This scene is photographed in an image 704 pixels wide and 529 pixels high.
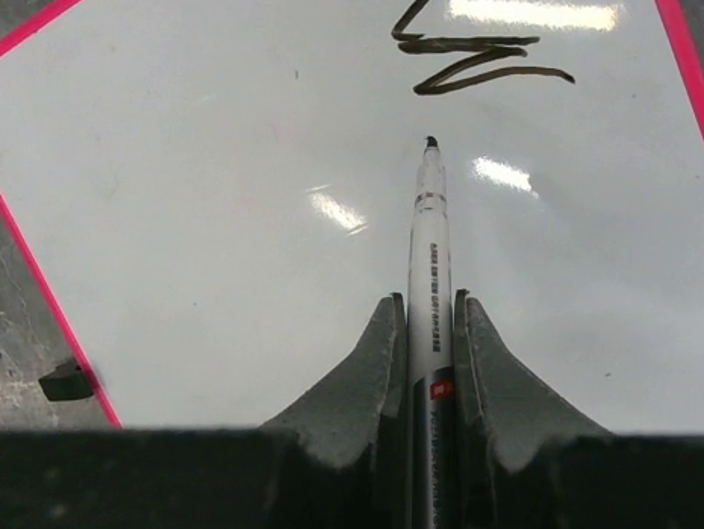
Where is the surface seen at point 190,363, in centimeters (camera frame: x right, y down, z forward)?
(-6.9, 4.3, 29.9)

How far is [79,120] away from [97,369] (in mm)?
118

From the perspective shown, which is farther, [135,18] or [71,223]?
[71,223]

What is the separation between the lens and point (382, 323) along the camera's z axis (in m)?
0.124

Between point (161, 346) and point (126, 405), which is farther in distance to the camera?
point (126, 405)

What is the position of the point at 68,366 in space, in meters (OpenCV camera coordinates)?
(-0.140, 0.051, 0.353)

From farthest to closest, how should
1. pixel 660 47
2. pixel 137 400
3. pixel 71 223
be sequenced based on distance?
1. pixel 137 400
2. pixel 71 223
3. pixel 660 47

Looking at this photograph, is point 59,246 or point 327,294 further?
point 59,246

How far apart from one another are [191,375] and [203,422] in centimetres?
2.4

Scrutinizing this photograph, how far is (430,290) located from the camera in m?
0.141

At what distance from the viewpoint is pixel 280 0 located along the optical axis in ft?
0.769

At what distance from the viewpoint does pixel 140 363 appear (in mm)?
313

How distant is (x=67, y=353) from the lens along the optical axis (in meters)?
0.359

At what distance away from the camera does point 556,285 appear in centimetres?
21.7

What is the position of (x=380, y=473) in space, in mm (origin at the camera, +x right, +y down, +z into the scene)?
(4, 24, 76)

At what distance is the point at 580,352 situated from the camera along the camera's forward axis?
22.1cm

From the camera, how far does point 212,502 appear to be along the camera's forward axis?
3.6 cm

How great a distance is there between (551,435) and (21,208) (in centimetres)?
29.3

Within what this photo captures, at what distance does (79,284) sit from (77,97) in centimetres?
8.4

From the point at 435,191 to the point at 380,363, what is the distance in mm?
76

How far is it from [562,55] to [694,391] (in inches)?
4.71

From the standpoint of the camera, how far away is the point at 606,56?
0.619 feet

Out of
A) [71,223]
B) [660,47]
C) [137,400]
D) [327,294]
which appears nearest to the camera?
[660,47]
